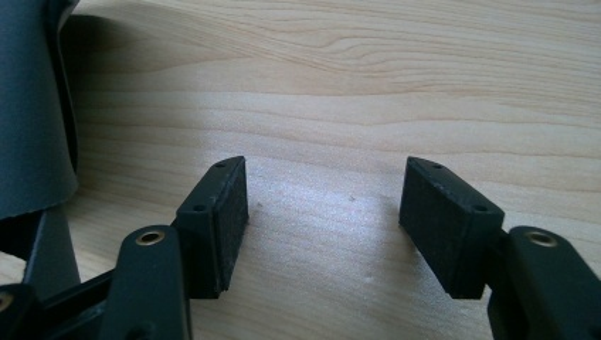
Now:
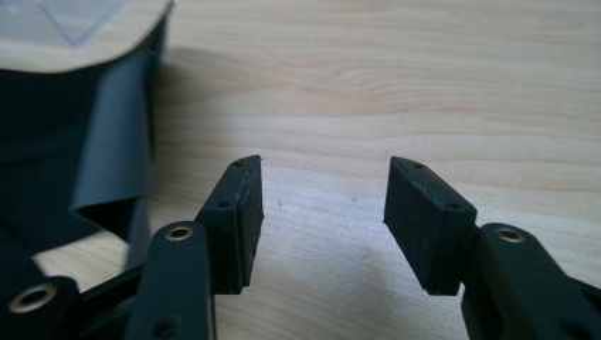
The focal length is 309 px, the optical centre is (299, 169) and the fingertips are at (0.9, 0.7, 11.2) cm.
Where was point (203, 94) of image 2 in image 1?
[161, 61]
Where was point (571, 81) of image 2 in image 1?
[595, 63]
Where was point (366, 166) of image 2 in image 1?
[365, 158]
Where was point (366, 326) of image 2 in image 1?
out of view
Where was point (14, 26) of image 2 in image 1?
out of view
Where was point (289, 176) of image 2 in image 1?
[271, 169]
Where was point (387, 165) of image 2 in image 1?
[402, 163]
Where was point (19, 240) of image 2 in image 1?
out of view
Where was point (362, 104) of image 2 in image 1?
[358, 81]
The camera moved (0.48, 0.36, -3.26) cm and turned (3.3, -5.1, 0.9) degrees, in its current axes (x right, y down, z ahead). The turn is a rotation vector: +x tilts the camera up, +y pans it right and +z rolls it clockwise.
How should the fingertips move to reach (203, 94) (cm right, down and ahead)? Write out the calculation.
Same point in image 1: (161, 61)
Lens distortion: small
Without the rotation = (161, 61) rotated by (-3.3, 5.1, -0.9) degrees = (193, 86)
Disparity in x = 193 - 203 = -10 px
Pixels from centre = 193 - 299 = -106 px
Depth = (focal length * move right - pixels from centre * move ahead) / disparity = (309 * 0.48 - (-106) * (-3.26)) / (-10) = (148.32 - 345.56) / (-10) = -197.24 / (-10) = 19.7 cm
Right of the camera = (x - centre x) * depth / focal length = (203 - 299) * 19.7 / 309 = -6.1 cm
Down from the camera = (y - centre y) * depth / focal length = (94 - 169) * 19.7 / 309 = -4.8 cm
From the fingertips = (right, down, depth) - fingertips = (-6.1, -4.8, 19.7) - (0.9, 0.7, 11.2) = (-7.0, -5.5, 8.5) cm
Would closing now pinch that exact spot? no
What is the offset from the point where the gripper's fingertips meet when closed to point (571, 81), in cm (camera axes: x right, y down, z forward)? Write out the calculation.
Same point in image 1: (595, 63)
Lens distortion: small
Without the rotation = (595, 63) rotated by (-3.3, 5.1, -0.9) degrees = (644, 68)
Disparity in x = 644 - 571 = 73 px
Pixels from centre = 644 - 299 = 345 px
Depth = (focal length * move right - pixels from centre * move ahead) / disparity = (309 * 0.48 - 345 * (-3.26)) / 73 = (148.32 - (-1124.7)) / 73 = 1273.02 / 73 = 17.4 cm
Right of the camera ~ 15.5 cm
Down from the camera ~ -5.0 cm
From the fingertips = (right, down, depth) - fingertips = (15.5, -5.0, 17.4) - (0.9, 0.7, 11.2) = (14.6, -5.7, 6.2) cm
Would closing now pinch that exact spot? no
